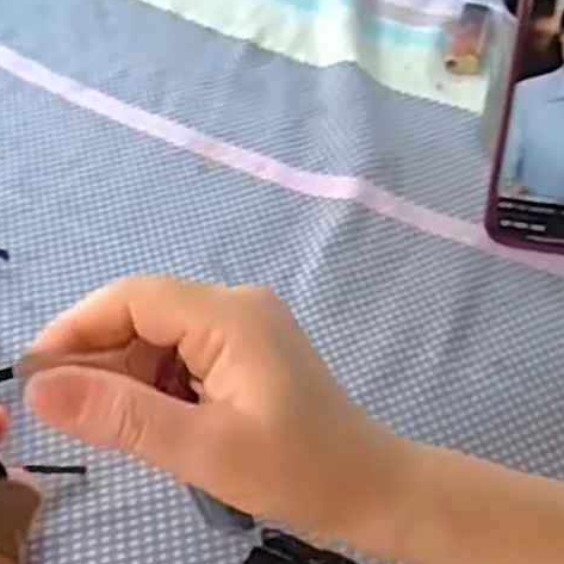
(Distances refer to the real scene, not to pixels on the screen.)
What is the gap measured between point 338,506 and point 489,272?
24.0cm

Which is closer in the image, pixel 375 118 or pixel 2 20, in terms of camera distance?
pixel 375 118

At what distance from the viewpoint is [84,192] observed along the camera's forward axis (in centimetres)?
51.7

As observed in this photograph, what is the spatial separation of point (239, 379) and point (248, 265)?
22.0 cm

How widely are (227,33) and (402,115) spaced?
154 millimetres

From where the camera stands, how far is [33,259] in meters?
0.478

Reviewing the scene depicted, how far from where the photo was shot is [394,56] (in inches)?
24.85

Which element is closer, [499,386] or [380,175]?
[499,386]

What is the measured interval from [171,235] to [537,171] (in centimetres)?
20.1

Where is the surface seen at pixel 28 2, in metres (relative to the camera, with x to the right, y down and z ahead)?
(-0.177, -0.194, 0.672)

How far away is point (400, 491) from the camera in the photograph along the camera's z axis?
0.890 ft

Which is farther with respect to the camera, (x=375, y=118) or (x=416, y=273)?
(x=375, y=118)

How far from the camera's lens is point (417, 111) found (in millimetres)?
574

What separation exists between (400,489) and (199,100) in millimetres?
370

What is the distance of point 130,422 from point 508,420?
219 mm

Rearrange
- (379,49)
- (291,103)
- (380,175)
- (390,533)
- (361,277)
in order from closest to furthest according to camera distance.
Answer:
1. (390,533)
2. (361,277)
3. (380,175)
4. (291,103)
5. (379,49)

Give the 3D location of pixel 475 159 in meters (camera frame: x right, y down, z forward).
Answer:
(0.116, -0.073, 0.534)

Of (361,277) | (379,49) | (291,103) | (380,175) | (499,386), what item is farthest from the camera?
(379,49)

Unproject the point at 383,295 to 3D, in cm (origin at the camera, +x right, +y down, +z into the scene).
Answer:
(5.2, 0.7, 45.6)

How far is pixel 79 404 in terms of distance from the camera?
0.798ft

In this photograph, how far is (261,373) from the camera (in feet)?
0.843

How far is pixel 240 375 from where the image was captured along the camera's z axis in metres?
0.260

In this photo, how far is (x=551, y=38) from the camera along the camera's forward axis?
1.497 ft
